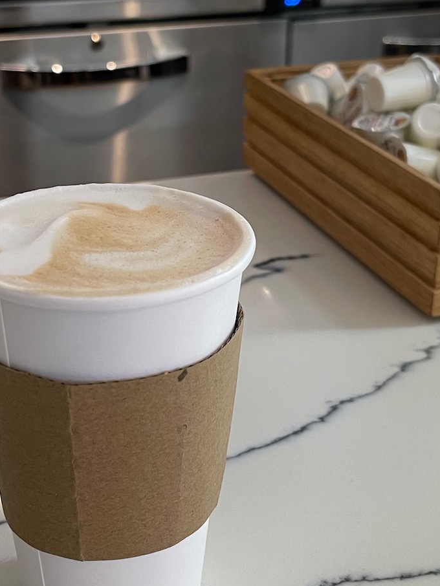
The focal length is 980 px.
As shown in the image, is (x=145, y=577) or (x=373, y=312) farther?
(x=373, y=312)

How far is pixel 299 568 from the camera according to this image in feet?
1.63

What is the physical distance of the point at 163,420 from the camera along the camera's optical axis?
1.28ft

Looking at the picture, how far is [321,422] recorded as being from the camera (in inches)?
24.1

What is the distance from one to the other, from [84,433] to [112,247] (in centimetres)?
8

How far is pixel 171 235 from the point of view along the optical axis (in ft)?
1.43

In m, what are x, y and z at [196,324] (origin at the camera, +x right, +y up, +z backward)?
(-0.01, -0.01, -0.38)

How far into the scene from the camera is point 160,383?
0.38 meters

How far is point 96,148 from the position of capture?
1.99 m

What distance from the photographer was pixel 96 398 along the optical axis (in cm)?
38

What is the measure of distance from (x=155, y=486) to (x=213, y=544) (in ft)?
0.40

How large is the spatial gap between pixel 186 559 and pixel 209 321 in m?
0.12

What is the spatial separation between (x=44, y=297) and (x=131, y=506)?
0.33 ft

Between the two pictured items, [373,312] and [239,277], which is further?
[373,312]

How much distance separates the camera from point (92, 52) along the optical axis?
189cm

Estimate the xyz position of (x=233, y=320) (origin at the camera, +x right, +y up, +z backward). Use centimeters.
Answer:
(1, -1, -42)

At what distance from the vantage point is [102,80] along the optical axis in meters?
1.90

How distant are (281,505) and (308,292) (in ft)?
0.84

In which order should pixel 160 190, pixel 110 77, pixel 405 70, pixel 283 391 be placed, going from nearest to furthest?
pixel 160 190, pixel 283 391, pixel 405 70, pixel 110 77

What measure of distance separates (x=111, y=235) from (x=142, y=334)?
0.08 m

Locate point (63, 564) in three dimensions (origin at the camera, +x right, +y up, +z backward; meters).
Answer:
(-0.07, -0.11, -0.42)

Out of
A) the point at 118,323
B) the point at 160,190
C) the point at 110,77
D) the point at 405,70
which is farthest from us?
the point at 110,77

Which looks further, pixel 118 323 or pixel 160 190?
pixel 160 190
